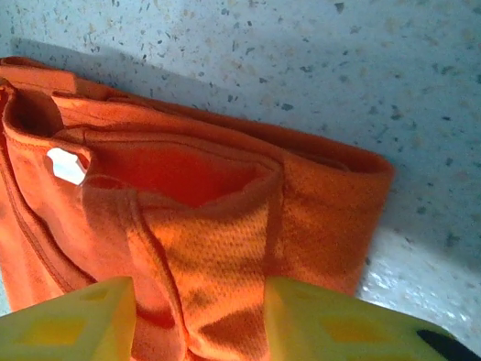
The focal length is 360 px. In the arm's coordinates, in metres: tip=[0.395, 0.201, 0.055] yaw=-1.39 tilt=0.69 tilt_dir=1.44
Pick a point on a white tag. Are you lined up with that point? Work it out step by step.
White tag: pixel (69, 169)
Where the gripper would land, going straight down: (218, 279)
Offset right in the picture ≈ -0.085 m
Offset up in the picture ≈ 0.015 m
Picture right, in the arm's axes = (cos(yaw), sin(yaw)) = (cos(-1.39), sin(-1.39)) = (0.180, -0.984)
Picture up, in the arm's axes = (-sin(yaw), cos(yaw)) = (0.984, 0.180)
Move = offset right * picture right + offset up * picture up = -0.085 * (0.180, -0.984) + 0.015 * (0.984, 0.180) = (-0.001, 0.086) m
Goal = tip + move = (0.395, 0.201) + (-0.001, 0.086) = (0.394, 0.287) m
Length of the move = sqrt((-0.001)^2 + 0.086^2) = 0.086 m
Lined up (within 0.02 m)? 0.086 >= 0.02, so no
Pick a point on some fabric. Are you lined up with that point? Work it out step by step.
Fabric: pixel (195, 189)
Where the gripper would land, going straight down: (218, 279)
Offset right in the picture ≈ -0.022 m
Offset up in the picture ≈ 0.017 m
Picture right, in the arm's axes = (cos(yaw), sin(yaw)) = (cos(-1.39), sin(-1.39)) = (0.180, -0.984)
Picture up, in the arm's axes = (-sin(yaw), cos(yaw)) = (0.984, 0.180)
Move = offset right * picture right + offset up * picture up = -0.022 * (0.180, -0.984) + 0.017 * (0.984, 0.180) = (0.013, 0.025) m
Goal = tip + move = (0.395, 0.201) + (0.013, 0.025) = (0.408, 0.226) m
Length of the move = sqrt(0.013^2 + 0.025^2) = 0.028 m
Lined up (within 0.02 m)? 0.028 >= 0.02, so no
